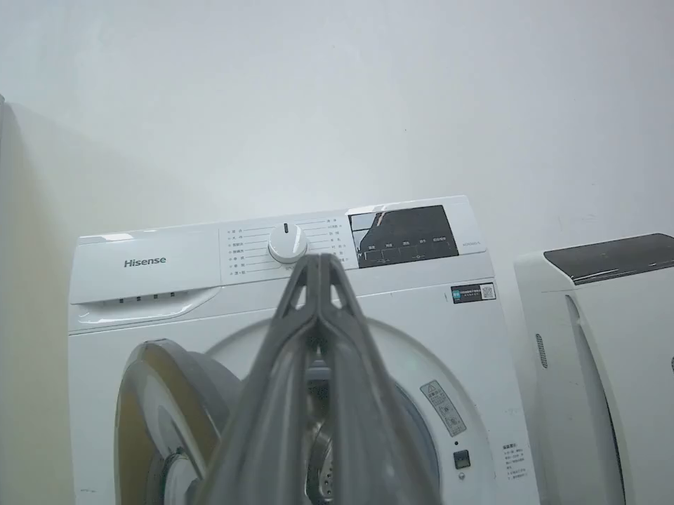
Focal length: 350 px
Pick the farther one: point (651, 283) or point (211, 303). Point (651, 283)
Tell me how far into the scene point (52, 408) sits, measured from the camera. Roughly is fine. 853 mm
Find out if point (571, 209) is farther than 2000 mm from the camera No
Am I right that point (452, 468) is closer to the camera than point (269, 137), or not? Yes
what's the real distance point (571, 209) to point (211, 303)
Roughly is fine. 1106 mm
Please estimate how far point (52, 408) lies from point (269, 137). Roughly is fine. 946 mm
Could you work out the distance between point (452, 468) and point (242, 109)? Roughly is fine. 1014 mm
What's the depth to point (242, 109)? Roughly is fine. 1017 mm
